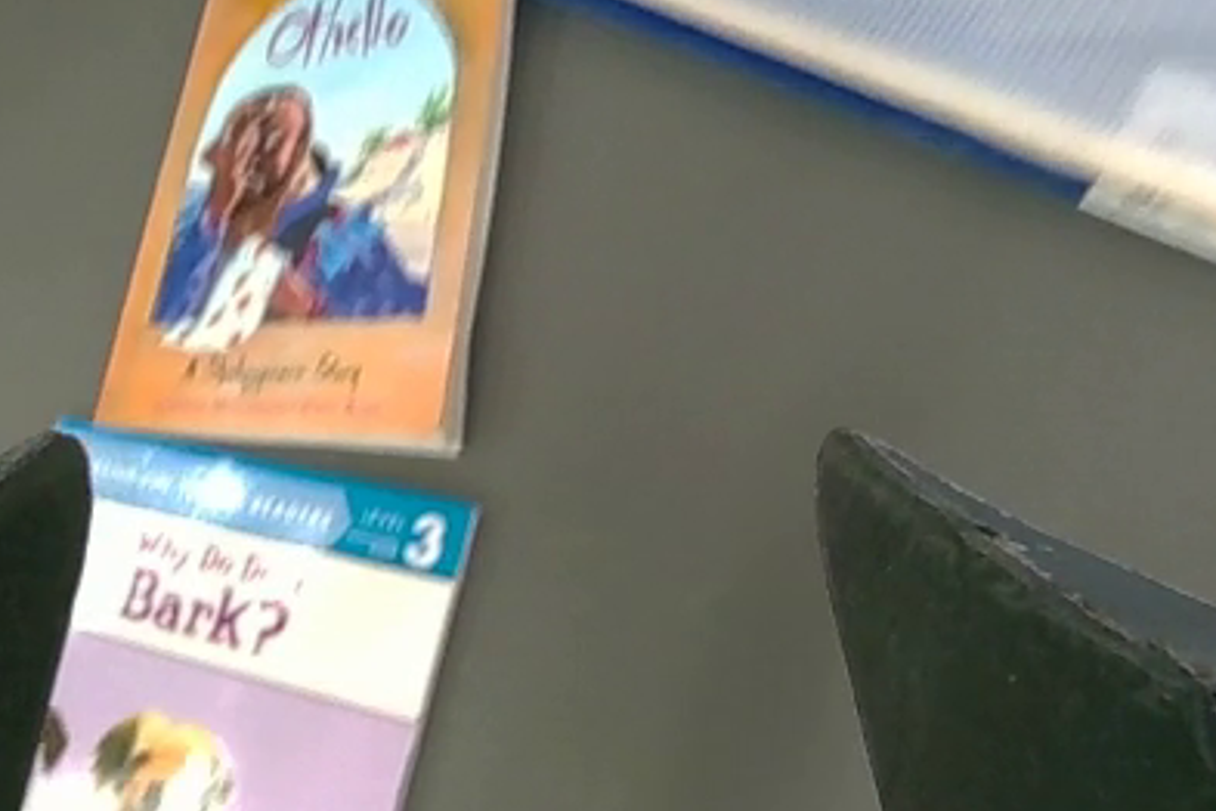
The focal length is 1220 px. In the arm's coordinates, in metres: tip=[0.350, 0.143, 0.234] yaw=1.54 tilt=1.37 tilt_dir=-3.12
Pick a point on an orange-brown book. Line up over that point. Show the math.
Orange-brown book: at (301, 301)
Where the gripper would land: (630, 723)
Gap right in the picture ≈ -0.099 m
Gap up in the picture ≈ 0.133 m
Picture right, in the arm's axes = (cos(yaw), sin(yaw)) = (cos(1.54), sin(1.54)) = (0.031, 1.000)
Picture up, in the arm's axes = (-sin(yaw), cos(yaw)) = (-1.000, 0.031)
Move = gap right × picture right + gap up × picture up = -0.099 × (0.031, 1.000) + 0.133 × (-1.000, 0.031) = (-0.136, -0.095) m
Goal = tip + move = (0.350, 0.143) + (-0.136, -0.095) = (0.214, 0.048) m
Distance to move = √((-0.136)² + (-0.095)²) = 0.166 m
Lined up before moving (within 0.02 m)? 0.166 ≥ 0.02, so no
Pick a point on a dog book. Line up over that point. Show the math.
Dog book: at (258, 623)
Where the gripper would land: (630, 723)
Gap right in the picture ≈ -0.110 m
Gap up in the picture ≈ 0.032 m
Picture right, in the arm's axes = (cos(yaw), sin(yaw)) = (cos(1.54), sin(1.54)) = (0.031, 1.000)
Picture up, in the arm's axes = (-sin(yaw), cos(yaw)) = (-1.000, 0.031)
Move = gap right × picture right + gap up × picture up = -0.110 × (0.031, 1.000) + 0.032 × (-1.000, 0.031) = (-0.035, -0.109) m
Goal = tip + move = (0.350, 0.143) + (-0.035, -0.109) = (0.315, 0.034) m
Distance to move = √((-0.035)² + (-0.109)²) = 0.114 m
Lined up before moving (within 0.02 m)? 0.114 ≥ 0.02, so no
